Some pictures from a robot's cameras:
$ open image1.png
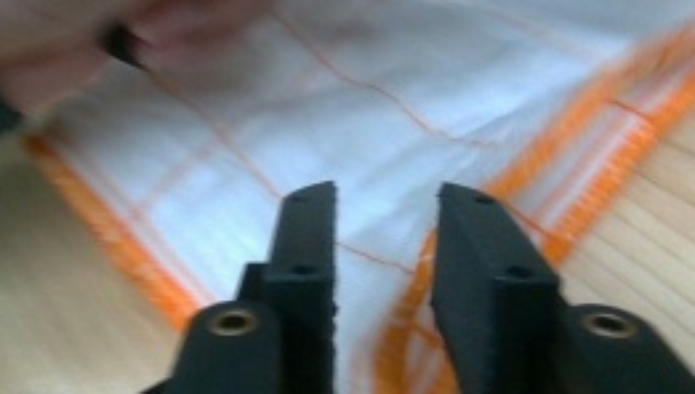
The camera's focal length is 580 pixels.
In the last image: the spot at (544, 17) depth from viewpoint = 20.4 cm.
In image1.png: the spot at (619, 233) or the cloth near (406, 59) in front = The spot at (619, 233).
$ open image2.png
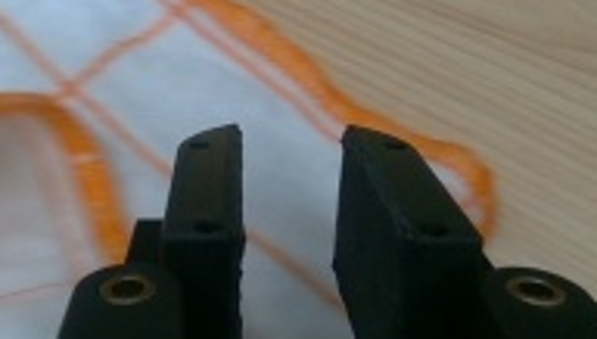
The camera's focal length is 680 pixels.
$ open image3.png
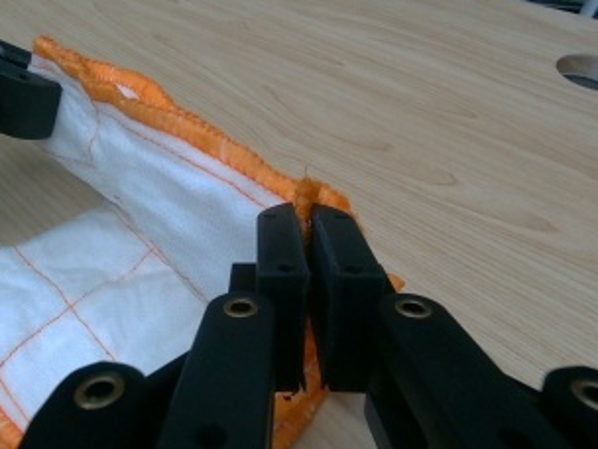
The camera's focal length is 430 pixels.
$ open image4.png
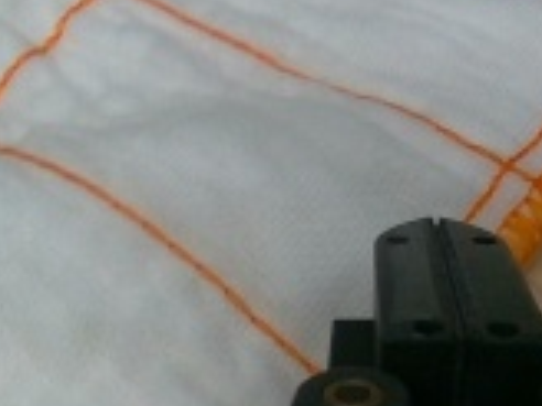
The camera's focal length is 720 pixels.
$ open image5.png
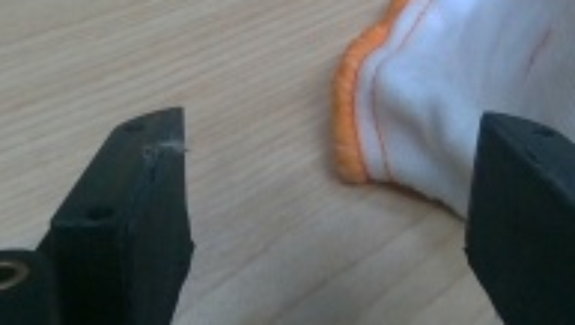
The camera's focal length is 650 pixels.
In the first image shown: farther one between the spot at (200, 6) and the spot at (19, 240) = The spot at (19, 240).
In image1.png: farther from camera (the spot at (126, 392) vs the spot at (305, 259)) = The spot at (126, 392).
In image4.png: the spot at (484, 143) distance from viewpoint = 12.5 cm.
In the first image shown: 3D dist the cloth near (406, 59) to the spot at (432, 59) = 0.9 cm.
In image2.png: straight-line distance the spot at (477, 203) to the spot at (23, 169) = 9.7 cm.
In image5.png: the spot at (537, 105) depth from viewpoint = 12.4 cm.
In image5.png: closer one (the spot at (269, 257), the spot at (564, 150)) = The spot at (564, 150).
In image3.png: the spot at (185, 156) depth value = 10.6 cm.
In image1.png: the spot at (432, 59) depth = 19.9 cm.
